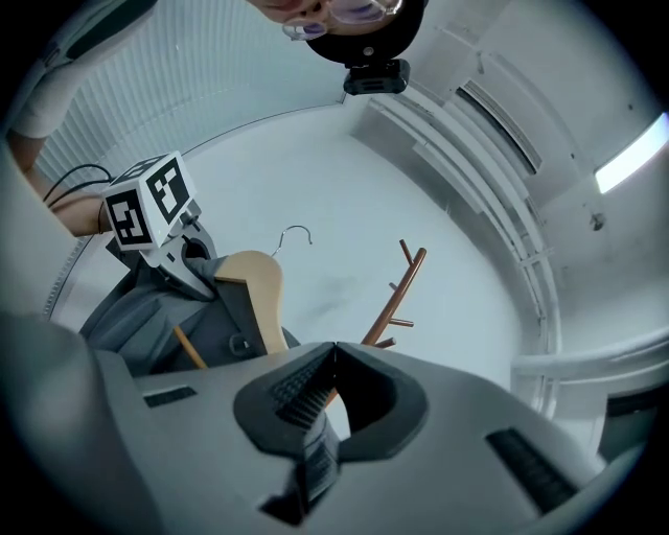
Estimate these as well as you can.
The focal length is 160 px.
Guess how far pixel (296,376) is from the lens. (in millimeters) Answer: 65 millimeters
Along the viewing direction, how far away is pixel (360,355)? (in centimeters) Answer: 8 centimeters
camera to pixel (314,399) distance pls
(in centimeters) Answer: 8 centimeters
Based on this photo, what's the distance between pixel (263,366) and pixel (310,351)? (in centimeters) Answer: 3 centimeters
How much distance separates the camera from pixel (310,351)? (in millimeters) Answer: 88 millimeters
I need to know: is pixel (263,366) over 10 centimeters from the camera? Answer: no
